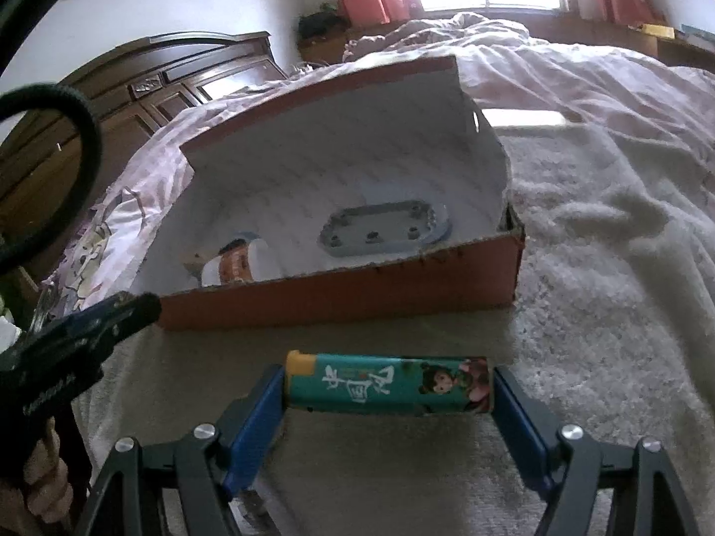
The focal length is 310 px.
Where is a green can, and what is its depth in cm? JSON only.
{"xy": [319, 382], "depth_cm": 10.8}
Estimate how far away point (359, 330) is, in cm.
16.8
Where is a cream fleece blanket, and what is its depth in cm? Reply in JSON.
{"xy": [643, 322], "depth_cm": 12.1}
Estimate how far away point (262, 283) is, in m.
0.14
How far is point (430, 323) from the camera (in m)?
0.16
